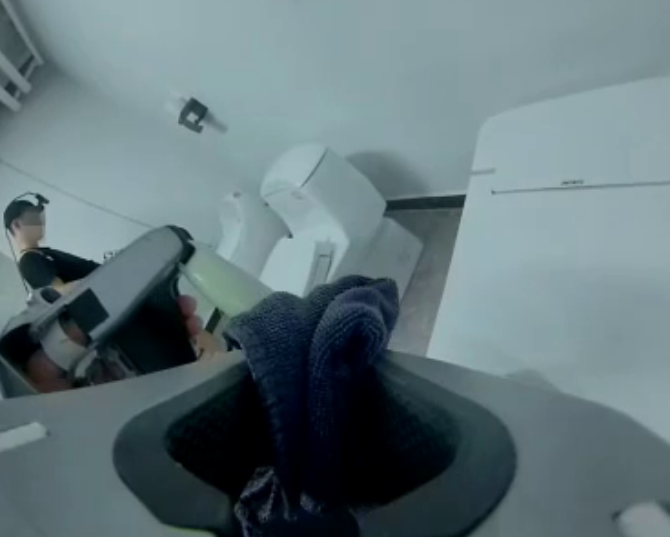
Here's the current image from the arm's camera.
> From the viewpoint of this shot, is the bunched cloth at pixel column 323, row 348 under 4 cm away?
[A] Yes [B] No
B
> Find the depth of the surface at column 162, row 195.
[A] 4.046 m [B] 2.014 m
B
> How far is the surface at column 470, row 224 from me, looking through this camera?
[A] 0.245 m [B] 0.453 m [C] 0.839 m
B
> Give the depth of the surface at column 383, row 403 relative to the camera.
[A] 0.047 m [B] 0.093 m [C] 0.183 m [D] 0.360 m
B
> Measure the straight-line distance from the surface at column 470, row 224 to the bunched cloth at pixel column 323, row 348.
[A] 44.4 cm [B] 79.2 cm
A
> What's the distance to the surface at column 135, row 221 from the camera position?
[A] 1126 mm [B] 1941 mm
B
